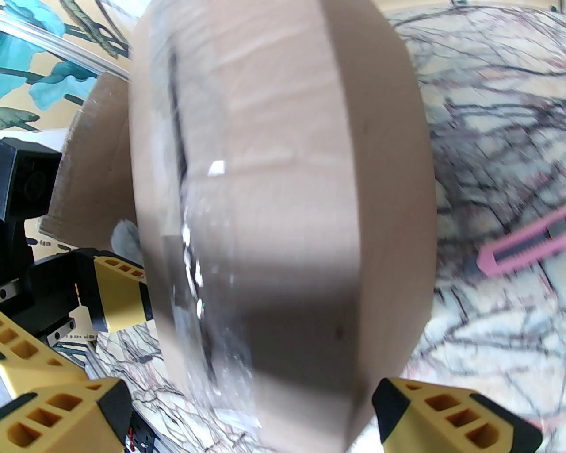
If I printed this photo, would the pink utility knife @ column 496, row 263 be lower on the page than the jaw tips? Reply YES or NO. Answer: NO.
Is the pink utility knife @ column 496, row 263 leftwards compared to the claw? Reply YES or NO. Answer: NO.
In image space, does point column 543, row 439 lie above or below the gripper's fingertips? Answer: Below.
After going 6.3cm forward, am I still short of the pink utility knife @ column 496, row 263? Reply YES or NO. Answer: YES.
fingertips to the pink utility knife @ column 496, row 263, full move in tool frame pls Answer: 19.5cm right, 2.0cm down, 8.6cm forward.
